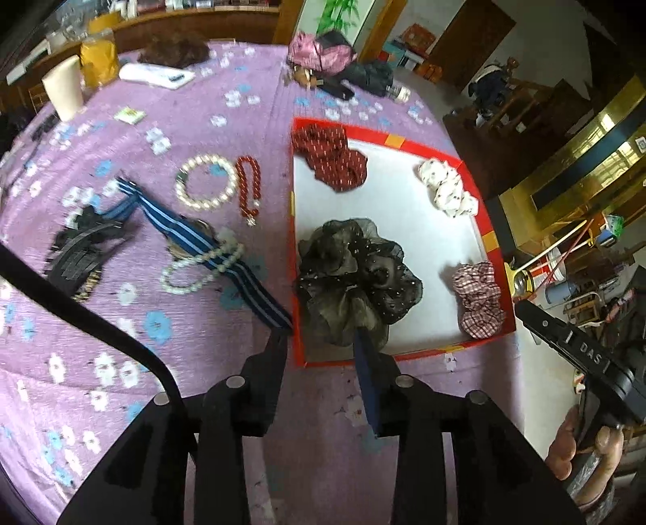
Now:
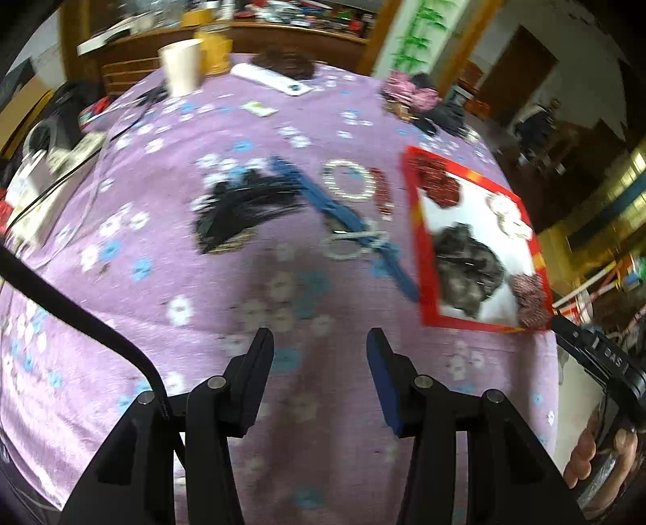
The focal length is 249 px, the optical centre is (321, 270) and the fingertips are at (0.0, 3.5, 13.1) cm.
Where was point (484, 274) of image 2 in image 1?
[385, 289]
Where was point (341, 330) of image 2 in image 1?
[186, 382]
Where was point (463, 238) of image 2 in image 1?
[339, 242]
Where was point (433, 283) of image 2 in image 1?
[297, 314]
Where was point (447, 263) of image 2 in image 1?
[309, 287]
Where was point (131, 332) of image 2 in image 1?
[33, 390]
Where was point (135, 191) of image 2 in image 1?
[20, 245]
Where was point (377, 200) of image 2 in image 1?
[241, 201]
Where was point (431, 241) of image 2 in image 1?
[296, 252]
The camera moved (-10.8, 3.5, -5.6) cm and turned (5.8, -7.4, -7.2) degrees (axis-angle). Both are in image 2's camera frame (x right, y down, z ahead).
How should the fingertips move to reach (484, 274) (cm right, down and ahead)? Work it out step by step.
Same point in image 1: (385, 289)
Lens distortion: too large to triangulate
Depth ~ 22.1 cm
Right of the camera ~ 17.2 cm
Down from the camera ~ 0.4 cm
Offset = (right, down, depth) - fingertips = (17.2, 0.4, 22.1) - (0.0, 3.5, 13.1) = (17.2, -3.1, 9.0) cm
Would the fingertips close on that exact spot? no
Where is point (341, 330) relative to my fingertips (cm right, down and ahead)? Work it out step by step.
Same point in image 1: (186, 382)
Lens distortion: too large to triangulate
Depth ~ 21.2 cm
Right of the camera = (x - centre x) * depth / focal length = (341 - 321) * 21.2 / 249 = 1.7 cm
Down from the camera = (y - centre y) * depth / focal length = (330 - 270) * 21.2 / 249 = 5.1 cm
Offset = (right, down, depth) - fingertips = (1.7, 5.1, 21.2) - (0.0, 3.5, 13.1) = (1.7, 1.6, 8.1) cm
Would the fingertips close on that exact spot? no
